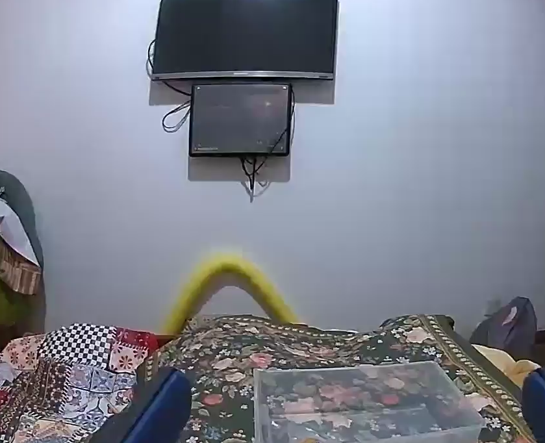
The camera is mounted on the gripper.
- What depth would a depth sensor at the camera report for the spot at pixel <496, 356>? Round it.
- 2 feet
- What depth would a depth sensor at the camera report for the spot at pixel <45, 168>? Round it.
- 5 feet
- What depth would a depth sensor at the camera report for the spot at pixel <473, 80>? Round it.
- 5 feet
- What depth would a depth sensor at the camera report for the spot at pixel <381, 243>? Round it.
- 6 feet
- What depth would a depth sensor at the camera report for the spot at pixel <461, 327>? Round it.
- 6 feet
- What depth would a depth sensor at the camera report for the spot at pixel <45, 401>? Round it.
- 3 feet
